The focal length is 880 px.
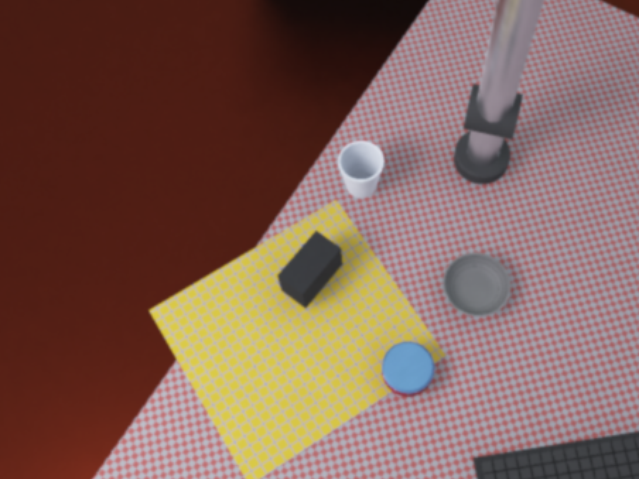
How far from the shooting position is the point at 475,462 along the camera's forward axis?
1384 mm

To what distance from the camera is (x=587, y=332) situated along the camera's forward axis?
57.68 inches

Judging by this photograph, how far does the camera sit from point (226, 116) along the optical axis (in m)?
2.632

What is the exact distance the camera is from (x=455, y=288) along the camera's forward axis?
150.2 cm

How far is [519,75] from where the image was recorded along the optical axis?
1.253m

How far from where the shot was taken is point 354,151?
154.1cm

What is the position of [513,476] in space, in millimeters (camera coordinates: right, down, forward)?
(301, 367, 1369)

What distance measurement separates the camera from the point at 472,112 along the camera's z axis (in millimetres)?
1404

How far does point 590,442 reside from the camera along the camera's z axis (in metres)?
1.384

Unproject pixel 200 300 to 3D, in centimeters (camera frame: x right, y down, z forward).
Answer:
(-20.2, 10.3, 152.3)

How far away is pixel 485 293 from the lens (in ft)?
4.912
